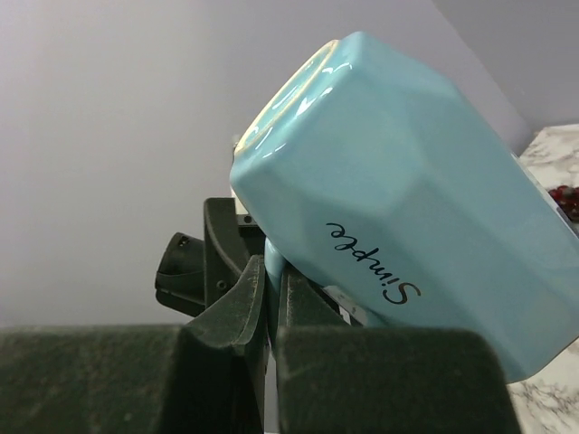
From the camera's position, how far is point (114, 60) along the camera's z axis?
554 millimetres

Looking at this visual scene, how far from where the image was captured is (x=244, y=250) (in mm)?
214

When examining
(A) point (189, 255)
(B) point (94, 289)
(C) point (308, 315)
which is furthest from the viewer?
(B) point (94, 289)

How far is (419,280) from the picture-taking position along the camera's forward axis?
0.10 meters

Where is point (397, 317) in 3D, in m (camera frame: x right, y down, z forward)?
(0.033, 0.031, 0.112)

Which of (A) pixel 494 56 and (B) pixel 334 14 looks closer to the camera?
(B) pixel 334 14

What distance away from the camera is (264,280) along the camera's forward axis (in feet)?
0.37

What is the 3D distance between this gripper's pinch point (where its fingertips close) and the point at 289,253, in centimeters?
4.1

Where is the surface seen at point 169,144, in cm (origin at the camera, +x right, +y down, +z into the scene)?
(-21.1, -12.9, 61.0)

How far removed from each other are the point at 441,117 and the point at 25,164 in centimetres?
62.4

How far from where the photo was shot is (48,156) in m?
0.54

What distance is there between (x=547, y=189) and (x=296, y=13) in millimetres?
583

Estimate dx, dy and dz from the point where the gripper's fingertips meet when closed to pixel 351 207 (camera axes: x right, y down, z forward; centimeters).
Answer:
(2.2, -2.3, -5.7)

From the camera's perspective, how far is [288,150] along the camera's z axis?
0.09 metres

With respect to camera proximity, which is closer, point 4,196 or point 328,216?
point 328,216

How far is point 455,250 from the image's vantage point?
9.5cm

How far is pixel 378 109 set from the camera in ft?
0.28

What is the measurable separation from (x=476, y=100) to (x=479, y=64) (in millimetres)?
78

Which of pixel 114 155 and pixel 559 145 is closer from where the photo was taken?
pixel 114 155

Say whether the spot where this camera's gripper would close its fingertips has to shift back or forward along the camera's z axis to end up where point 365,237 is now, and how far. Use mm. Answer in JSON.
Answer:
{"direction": "back", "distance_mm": 52}

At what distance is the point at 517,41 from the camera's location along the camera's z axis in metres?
0.68

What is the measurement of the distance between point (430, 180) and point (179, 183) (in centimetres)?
58.5

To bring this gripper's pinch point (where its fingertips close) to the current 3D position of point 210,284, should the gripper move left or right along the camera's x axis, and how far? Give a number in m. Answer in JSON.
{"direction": "left", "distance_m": 0.047}

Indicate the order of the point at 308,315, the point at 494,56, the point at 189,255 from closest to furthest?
the point at 308,315, the point at 189,255, the point at 494,56

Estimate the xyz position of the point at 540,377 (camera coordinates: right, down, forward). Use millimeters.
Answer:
(330, 211, 466)

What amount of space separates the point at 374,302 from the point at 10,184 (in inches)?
24.21

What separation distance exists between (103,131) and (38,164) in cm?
10.6
